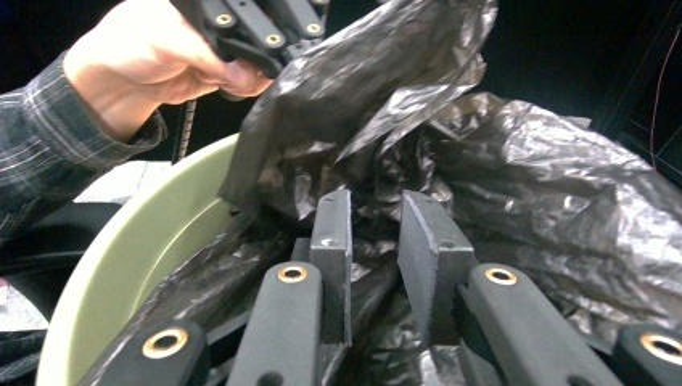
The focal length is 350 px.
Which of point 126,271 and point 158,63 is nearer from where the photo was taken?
point 126,271

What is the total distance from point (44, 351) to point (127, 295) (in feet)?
0.13

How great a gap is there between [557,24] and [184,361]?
60.81 inches

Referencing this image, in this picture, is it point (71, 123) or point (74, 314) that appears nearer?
point (74, 314)

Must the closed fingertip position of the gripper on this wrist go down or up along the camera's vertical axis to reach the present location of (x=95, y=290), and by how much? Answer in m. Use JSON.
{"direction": "down", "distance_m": 0.031}

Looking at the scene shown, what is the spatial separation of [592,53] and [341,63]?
1.62 metres

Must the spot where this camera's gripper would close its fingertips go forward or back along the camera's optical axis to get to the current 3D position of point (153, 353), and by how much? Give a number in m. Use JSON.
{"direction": "back", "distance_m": 0.058}

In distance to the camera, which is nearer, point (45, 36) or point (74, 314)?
point (74, 314)

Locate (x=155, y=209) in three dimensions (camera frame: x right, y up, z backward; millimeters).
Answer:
(-91, -8, -170)

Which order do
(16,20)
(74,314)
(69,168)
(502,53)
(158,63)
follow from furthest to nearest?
(502,53) → (16,20) → (69,168) → (158,63) → (74,314)

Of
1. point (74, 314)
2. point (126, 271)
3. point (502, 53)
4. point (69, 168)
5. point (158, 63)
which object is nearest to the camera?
point (74, 314)

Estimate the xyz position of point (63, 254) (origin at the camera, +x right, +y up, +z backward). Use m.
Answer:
(-0.309, -0.069, -0.387)

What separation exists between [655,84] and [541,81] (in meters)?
0.40

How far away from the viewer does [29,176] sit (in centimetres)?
26.7

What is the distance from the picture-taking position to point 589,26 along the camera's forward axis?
4.084ft

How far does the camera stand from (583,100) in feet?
4.79

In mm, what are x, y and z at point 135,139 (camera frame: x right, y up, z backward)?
(-161, 42, -274)

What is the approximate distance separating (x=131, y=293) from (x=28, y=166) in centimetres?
19.1

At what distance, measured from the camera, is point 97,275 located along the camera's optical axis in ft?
0.45

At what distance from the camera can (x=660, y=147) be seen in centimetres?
138.5

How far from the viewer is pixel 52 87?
0.24 metres

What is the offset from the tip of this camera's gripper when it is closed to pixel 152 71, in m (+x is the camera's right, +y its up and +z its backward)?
(-0.121, 0.079, -0.095)

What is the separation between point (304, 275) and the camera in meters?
0.07

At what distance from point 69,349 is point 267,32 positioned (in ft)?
0.48

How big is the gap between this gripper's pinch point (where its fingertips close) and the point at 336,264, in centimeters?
4.1

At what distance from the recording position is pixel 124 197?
140.3 centimetres

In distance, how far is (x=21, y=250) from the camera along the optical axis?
38.5 cm
